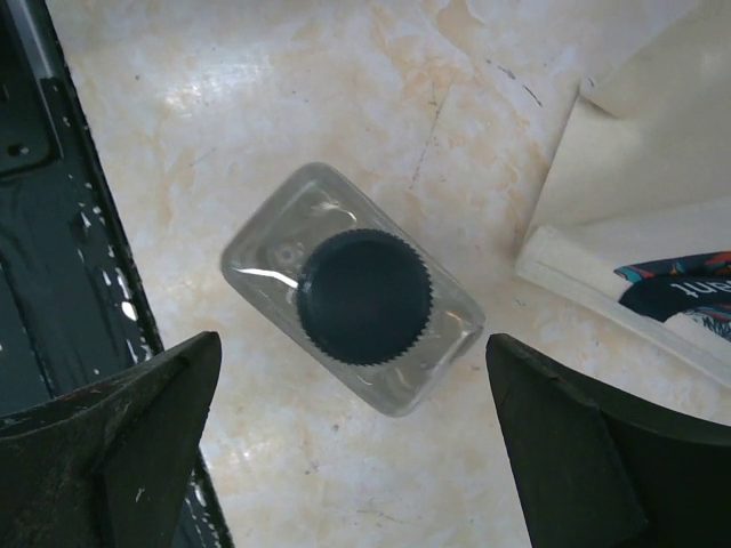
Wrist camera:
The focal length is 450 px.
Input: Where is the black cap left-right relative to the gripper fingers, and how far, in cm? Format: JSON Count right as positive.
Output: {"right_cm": 0.3}
